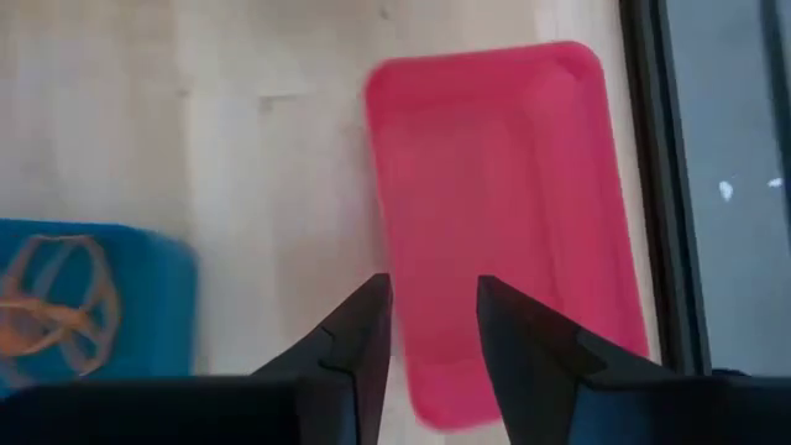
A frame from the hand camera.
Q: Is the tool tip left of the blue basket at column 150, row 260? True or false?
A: False.
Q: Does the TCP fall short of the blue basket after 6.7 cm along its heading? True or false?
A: True.
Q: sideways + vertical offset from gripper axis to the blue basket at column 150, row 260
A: Left: 16.1 cm, down: 4.9 cm.
